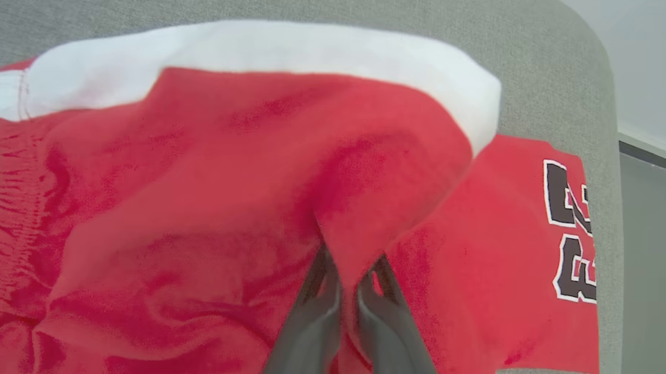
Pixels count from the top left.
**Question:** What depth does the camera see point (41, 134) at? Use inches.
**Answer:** Looks like 7.0in.

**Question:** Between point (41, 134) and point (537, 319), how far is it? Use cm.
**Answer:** Roughly 28.1cm.

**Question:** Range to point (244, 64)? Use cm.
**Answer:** Approximately 18.8cm.

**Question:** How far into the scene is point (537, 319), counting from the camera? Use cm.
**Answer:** About 20.5cm.

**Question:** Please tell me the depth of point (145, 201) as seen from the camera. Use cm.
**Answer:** The camera is 16.7cm from point (145, 201).

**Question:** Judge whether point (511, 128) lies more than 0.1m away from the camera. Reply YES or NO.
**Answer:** YES

